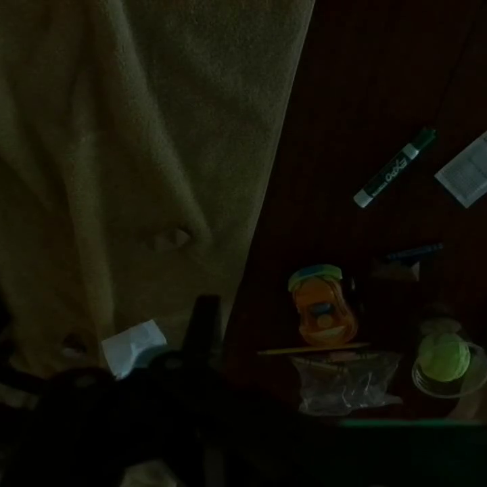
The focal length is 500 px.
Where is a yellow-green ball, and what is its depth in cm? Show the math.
Location: (444, 352)
Endpoints: (444, 333), (444, 381)
Size in pixels = 381 − 333 = 48 px
Actual size ≈ 6.1 cm
Depth = focal length × actual size / size in pixels = 500 × 6.1 / 48 = 63.5 cm
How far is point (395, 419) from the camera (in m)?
0.80
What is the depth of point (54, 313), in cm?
71.7
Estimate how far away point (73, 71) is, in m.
0.56
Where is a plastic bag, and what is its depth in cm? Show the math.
Location: (345, 376)
Endpoints: (301, 388), (392, 377)
Size in pixels = √((392 − 301)² + (388 − 377)²) = 92 px
Actual size ≈ 13.7 cm
Depth = focal length × actual size / size in pixels = 500 × 13.7 / 92 = 74.5 cm
